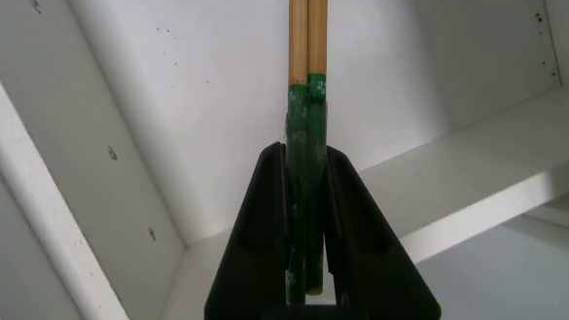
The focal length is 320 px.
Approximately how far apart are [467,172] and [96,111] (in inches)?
10.15

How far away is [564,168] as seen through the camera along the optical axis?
176mm

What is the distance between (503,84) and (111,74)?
0.34 metres

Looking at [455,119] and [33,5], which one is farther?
[455,119]

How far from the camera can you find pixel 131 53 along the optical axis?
0.25 m

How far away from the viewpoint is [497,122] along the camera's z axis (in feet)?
0.90

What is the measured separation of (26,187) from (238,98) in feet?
0.51

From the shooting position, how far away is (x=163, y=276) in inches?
8.37

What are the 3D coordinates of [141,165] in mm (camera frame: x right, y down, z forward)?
(-119, 5, 260)

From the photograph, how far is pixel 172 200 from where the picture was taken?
27.3 cm

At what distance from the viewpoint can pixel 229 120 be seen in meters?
0.26

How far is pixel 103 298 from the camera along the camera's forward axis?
150 millimetres

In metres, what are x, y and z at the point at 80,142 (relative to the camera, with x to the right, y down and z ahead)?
(-0.119, -0.010, 0.182)

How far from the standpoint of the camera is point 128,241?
188mm

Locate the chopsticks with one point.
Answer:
(307, 38)

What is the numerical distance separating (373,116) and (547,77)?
17.3 centimetres

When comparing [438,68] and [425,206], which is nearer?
[425,206]

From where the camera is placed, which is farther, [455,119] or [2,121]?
[455,119]
